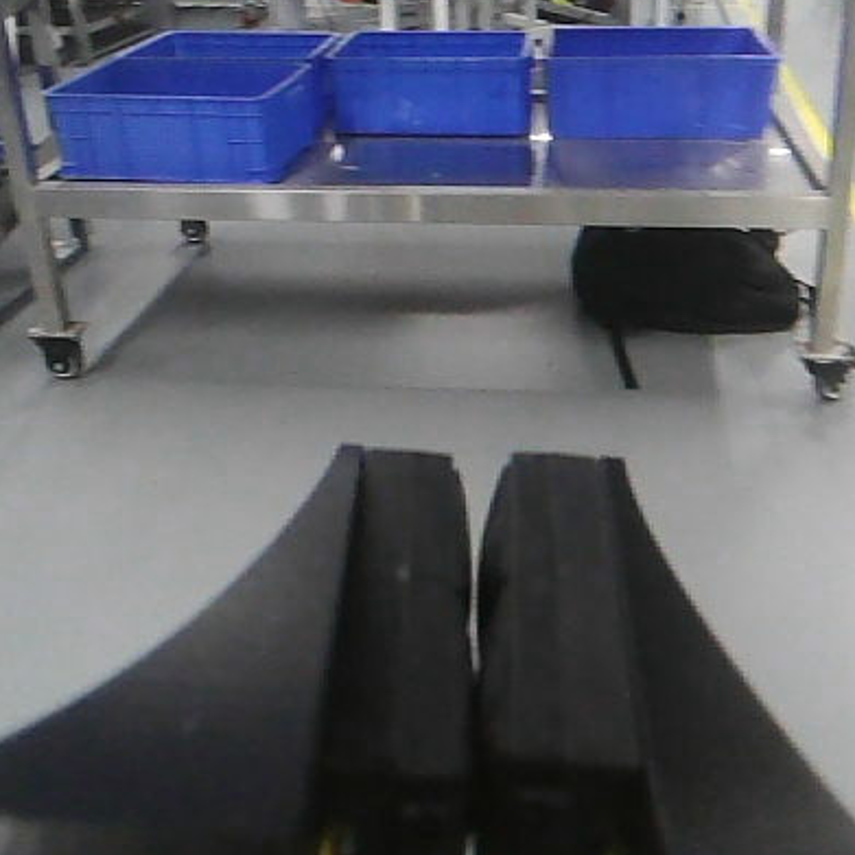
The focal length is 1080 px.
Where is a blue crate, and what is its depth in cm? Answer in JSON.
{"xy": [626, 84], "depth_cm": 212.7}
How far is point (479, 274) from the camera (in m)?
2.470
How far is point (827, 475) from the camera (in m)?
1.722
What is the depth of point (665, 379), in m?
2.009
